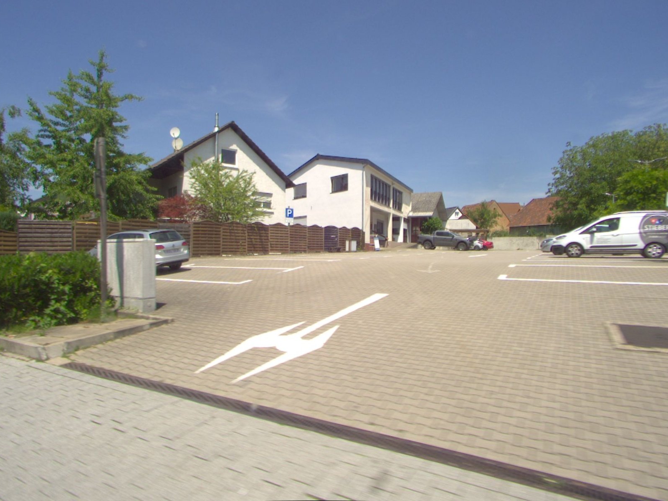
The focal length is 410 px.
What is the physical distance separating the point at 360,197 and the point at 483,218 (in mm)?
36442

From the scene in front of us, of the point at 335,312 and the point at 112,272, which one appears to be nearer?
the point at 335,312

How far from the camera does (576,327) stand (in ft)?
19.0

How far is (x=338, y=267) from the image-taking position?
12.8m

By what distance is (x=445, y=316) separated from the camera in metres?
6.61

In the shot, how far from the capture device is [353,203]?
35354 mm

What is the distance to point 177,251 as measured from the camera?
1338 centimetres

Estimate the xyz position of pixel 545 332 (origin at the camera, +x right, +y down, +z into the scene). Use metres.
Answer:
(2.79, 1.05, 5.55)

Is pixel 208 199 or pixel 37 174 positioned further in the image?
pixel 37 174

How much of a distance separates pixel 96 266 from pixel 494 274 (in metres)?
9.00

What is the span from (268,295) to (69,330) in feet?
12.5

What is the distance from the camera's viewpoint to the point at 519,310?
22.3 feet

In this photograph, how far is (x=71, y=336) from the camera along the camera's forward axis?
5.93m

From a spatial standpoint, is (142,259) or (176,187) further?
(176,187)

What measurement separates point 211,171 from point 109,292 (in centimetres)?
1615

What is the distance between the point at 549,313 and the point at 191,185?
2453cm

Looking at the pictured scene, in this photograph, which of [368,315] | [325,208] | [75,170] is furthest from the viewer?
[325,208]

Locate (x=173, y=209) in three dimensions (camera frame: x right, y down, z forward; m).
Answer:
(-9.35, -2.28, 23.48)

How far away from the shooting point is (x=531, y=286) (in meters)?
8.68

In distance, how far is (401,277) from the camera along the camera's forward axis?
1046 centimetres

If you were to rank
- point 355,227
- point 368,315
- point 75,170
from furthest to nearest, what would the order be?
point 355,227 → point 75,170 → point 368,315

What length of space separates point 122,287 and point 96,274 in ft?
1.70

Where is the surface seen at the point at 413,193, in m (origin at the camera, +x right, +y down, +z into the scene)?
(10.77, -7.45, 56.54)
